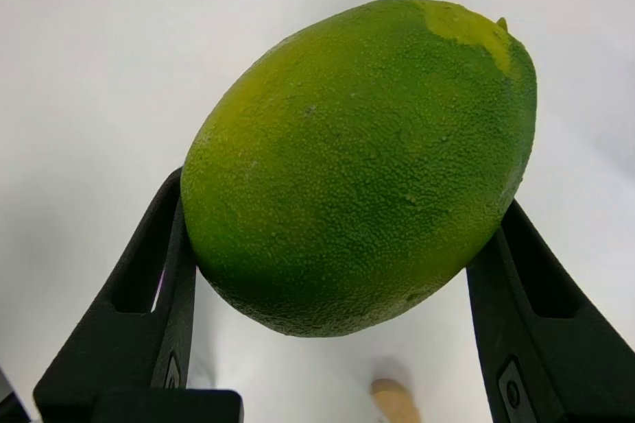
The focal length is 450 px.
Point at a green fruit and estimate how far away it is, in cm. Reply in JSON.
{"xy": [361, 149], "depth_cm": 7.5}
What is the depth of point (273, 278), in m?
0.083
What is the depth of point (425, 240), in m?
0.078
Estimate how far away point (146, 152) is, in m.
0.342
